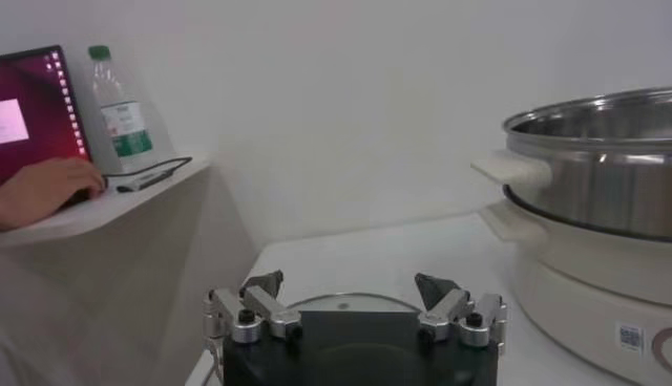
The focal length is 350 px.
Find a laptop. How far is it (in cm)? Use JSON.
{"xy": [40, 122], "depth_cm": 70.5}
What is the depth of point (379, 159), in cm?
69.2
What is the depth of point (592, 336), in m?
0.313
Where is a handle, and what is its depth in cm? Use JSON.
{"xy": [511, 169], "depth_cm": 31.9}
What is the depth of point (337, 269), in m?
0.595
